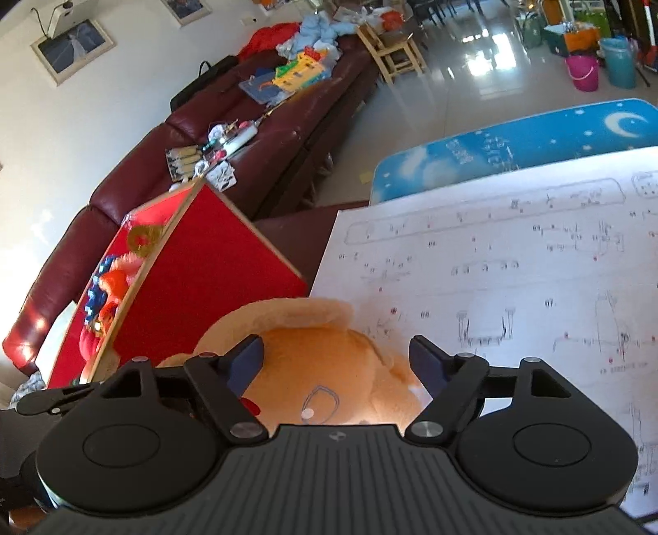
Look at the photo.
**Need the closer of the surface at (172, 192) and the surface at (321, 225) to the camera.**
the surface at (172, 192)

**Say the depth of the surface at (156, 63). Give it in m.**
1.60 metres

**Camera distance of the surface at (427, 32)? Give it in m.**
3.03 metres

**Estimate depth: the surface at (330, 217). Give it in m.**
0.61 metres

